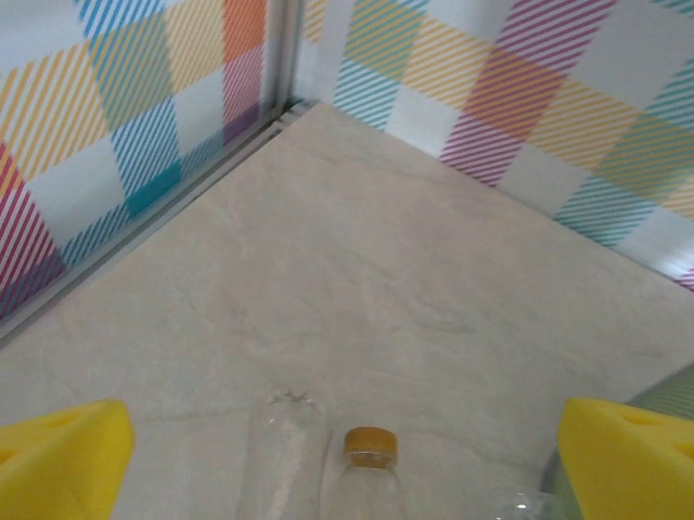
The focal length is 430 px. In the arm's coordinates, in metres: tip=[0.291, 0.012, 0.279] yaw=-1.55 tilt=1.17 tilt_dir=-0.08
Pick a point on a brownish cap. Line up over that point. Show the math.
Brownish cap: pixel (371, 444)
Where the gripper would land: below the image
Offset right in the image: about 0.073 m
Offset up in the image: about 0.063 m
Image right, in the arm's axes = (cos(yaw), sin(yaw)) = (cos(-1.55), sin(-1.55)) = (0.021, -1.000)
Image up, in the arm's axes = (-sin(yaw), cos(yaw)) = (1.000, 0.021)
Move = offset right * image right + offset up * image up = 0.073 * (0.021, -1.000) + 0.063 * (1.000, 0.021) = (0.065, -0.072) m
Target = tip + move = (0.291, 0.012) + (0.065, -0.072) = (0.356, -0.060) m
Length of the move = sqrt(0.065^2 + (-0.072)^2) = 0.097 m
Lined up already (within 0.02 m)? 0.097 >= 0.02, so no
